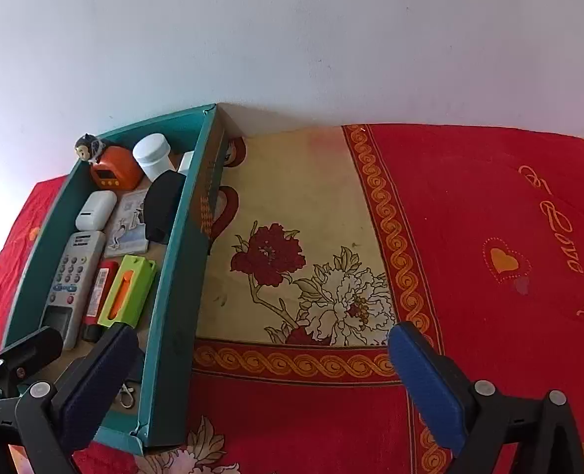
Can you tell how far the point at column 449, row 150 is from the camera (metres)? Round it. Roughly 0.28 metres
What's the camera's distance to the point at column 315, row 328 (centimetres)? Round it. Roughly 21 centimetres
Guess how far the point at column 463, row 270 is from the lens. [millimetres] Roughly 211 millimetres
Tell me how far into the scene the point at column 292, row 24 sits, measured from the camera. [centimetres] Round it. Roughly 23 centimetres
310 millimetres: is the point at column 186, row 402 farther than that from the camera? Nope
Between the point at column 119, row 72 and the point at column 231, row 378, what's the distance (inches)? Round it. Roughly 12 inches
